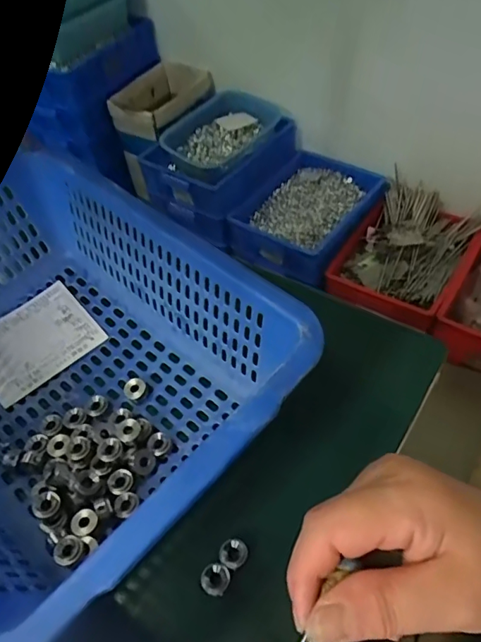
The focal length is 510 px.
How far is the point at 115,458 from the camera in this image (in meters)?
0.398

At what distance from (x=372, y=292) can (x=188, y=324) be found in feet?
3.542

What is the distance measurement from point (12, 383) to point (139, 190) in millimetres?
1575

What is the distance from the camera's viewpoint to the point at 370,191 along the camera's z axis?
1740 mm

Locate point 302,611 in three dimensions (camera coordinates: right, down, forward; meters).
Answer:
(0.025, 0.117, 0.202)

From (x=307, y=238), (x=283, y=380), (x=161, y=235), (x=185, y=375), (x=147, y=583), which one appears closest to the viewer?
(x=283, y=380)

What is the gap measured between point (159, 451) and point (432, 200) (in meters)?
1.560

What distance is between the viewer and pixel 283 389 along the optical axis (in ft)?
1.006

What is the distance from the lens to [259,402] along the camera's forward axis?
30.1cm

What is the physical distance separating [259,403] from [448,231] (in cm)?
148.1

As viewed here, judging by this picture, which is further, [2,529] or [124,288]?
[124,288]

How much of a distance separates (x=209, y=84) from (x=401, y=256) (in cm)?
100.3

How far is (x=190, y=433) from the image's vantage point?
1.376ft

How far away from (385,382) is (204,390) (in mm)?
183

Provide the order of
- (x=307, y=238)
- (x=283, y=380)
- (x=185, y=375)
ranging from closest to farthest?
(x=283, y=380)
(x=185, y=375)
(x=307, y=238)

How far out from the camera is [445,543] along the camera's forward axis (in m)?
0.200

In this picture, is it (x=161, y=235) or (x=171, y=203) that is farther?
(x=171, y=203)

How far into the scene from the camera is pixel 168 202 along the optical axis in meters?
1.680

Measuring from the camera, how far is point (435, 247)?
155.6cm

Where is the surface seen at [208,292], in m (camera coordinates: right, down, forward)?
(-0.025, -0.022, 0.399)

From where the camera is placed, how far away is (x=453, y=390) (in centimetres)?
142.8

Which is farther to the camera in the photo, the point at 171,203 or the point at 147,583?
the point at 171,203

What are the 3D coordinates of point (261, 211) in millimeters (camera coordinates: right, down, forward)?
(69, -363, 1706)
